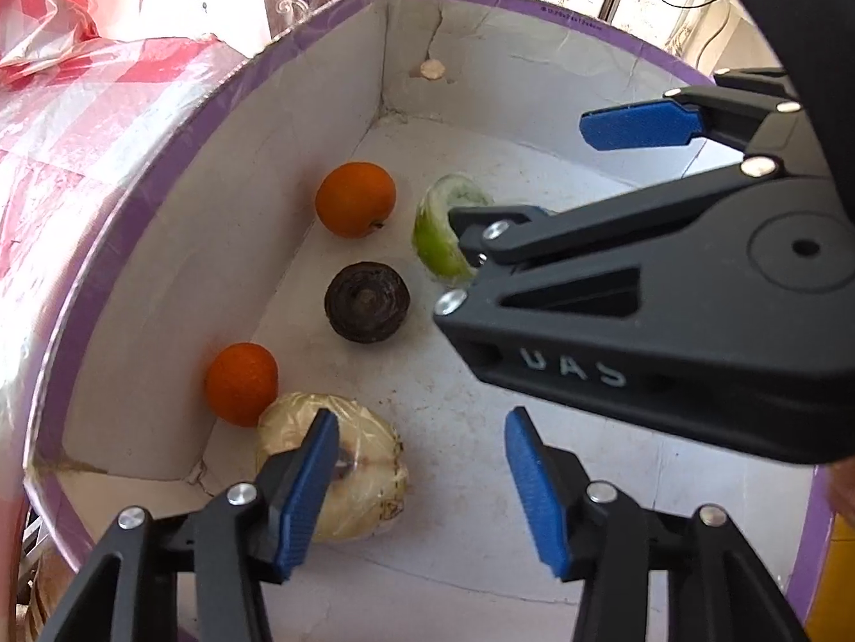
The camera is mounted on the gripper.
> width check, the dark round fruit vs 0.095 m: is it wider
Answer yes or no.
No.
> Estimate how far the small orange at x=355, y=197 lies from the dark round fruit at x=366, y=299 in the physical scene. [meters] Reply in plain English.
Around 0.056 m.
